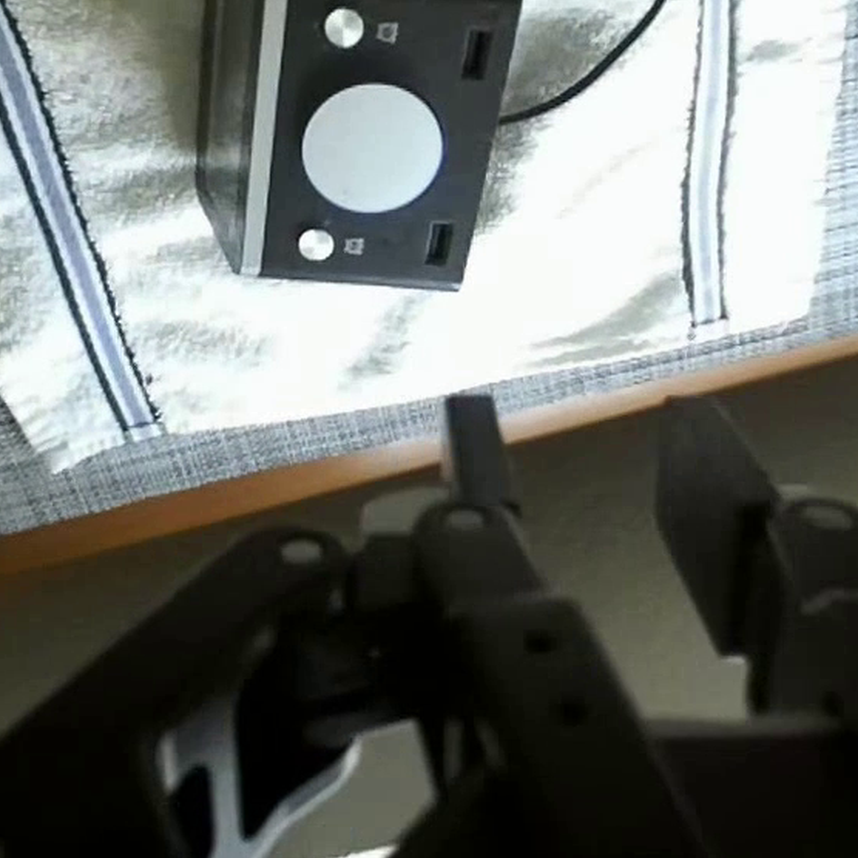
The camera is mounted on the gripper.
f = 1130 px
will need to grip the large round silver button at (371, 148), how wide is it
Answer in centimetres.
3.9
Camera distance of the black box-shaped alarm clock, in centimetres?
29.3
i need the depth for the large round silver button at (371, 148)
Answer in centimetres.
31.4
